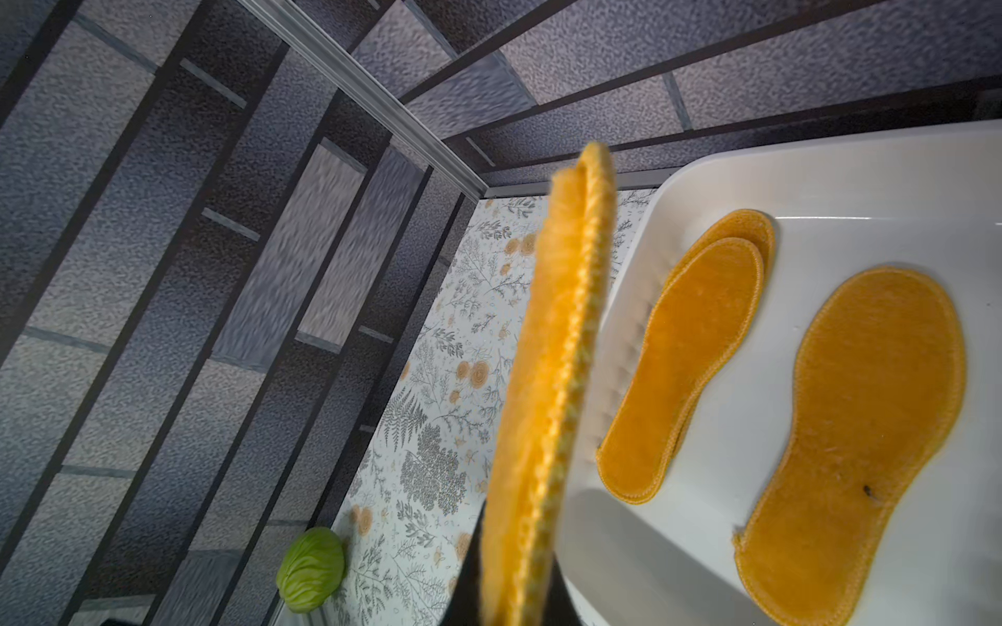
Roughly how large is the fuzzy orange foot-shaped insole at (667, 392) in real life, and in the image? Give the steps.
Physical size: about 27.4 cm
Opposite edges: (620, 499), (749, 210)
Apparent size = sqrt((749 - 620)^2 + (499 - 210)^2) = 316 px
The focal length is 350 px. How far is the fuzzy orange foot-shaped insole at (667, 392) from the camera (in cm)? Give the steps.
Distance from the camera = focal length * physical size / apparent size = 350 * 27.4 / 316 = 30.3 cm
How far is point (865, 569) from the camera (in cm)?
21.1
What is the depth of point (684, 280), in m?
0.336
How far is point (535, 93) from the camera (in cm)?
44.3
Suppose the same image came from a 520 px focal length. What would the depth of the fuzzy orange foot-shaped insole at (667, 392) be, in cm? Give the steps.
Distance from the camera = focal length * physical size / apparent size = 520 * 27.4 / 316 = 45.1 cm
